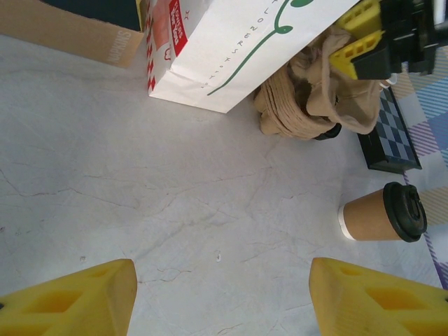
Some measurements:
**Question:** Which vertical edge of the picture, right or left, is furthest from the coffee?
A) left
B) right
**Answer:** A

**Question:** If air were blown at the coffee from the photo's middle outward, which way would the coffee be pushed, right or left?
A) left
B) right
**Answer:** B

